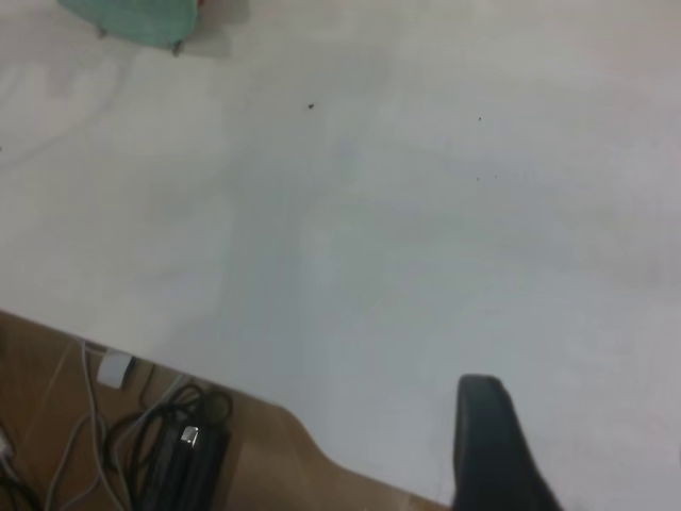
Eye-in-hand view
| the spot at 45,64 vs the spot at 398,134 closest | The spot at 398,134. |
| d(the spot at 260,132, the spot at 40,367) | 1.353 meters. |
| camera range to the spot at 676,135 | 0.474 meters. |
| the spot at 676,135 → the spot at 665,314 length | 0.136 meters. |
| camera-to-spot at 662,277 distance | 0.441 meters. |
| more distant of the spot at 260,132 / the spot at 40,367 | The spot at 40,367. |
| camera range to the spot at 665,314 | 0.433 meters. |
